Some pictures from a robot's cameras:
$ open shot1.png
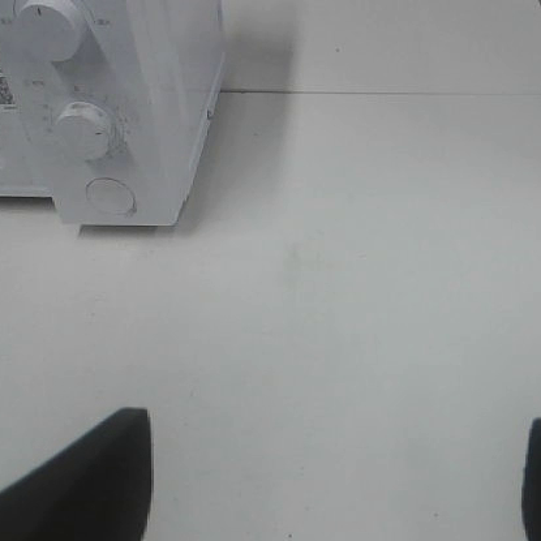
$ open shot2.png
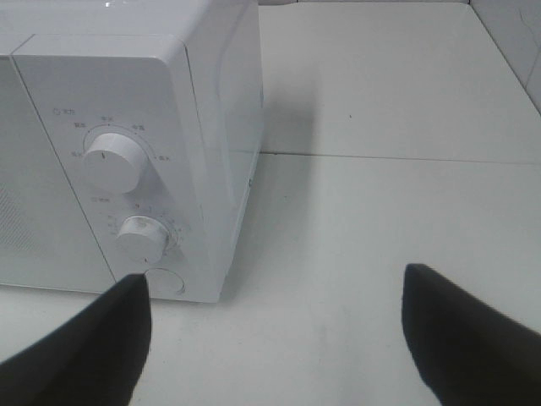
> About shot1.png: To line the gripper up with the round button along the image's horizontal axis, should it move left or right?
Left.
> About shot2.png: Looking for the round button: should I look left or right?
Left.
